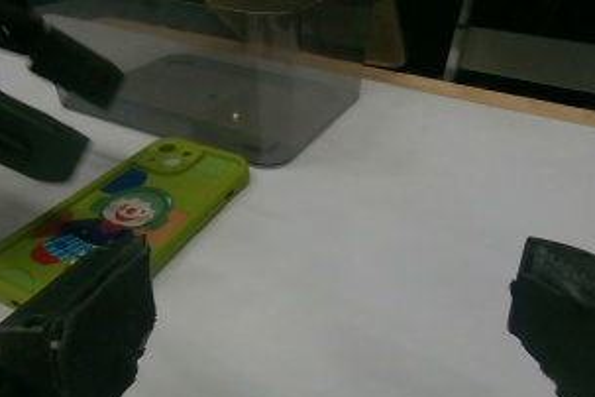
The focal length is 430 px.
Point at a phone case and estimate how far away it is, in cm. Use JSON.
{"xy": [160, 195], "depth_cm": 24.9}
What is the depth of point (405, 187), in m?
0.280
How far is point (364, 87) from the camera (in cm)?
41.0
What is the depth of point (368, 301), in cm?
20.4
